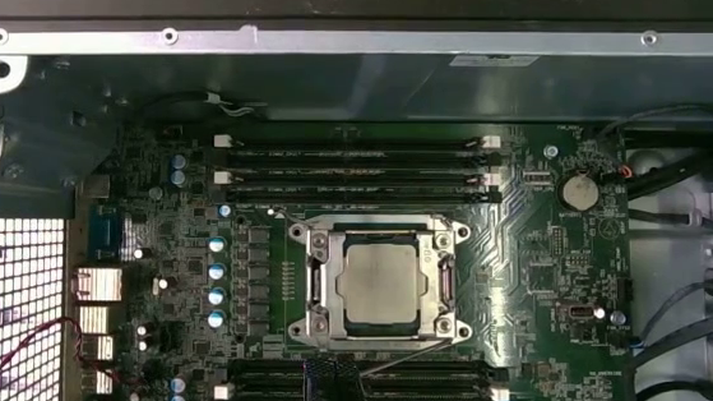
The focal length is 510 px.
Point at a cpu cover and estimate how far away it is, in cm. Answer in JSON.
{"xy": [388, 243], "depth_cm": 28.3}
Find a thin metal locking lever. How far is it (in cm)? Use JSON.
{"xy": [410, 355], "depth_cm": 27.9}
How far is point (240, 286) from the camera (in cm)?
28.7
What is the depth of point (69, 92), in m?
0.196
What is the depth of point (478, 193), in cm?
28.2
